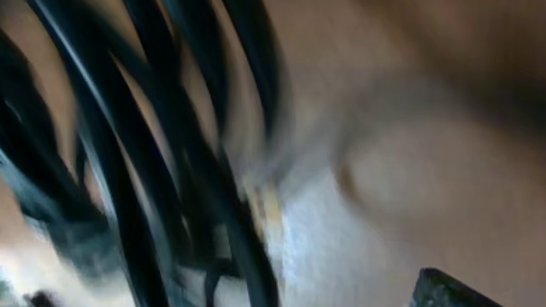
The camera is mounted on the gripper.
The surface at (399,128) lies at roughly 184 mm from the camera.
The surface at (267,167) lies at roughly 236 mm from the camera.
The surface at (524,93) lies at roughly 154 mm from the camera.
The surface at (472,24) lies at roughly 162 mm from the camera.
